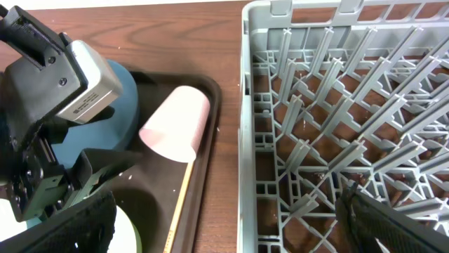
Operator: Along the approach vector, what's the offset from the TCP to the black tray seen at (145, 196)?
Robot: 0.158 meters.
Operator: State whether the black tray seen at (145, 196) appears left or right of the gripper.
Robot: Left.
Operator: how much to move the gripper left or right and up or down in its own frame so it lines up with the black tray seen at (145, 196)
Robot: 0.101 meters left; 0.136 meters down.
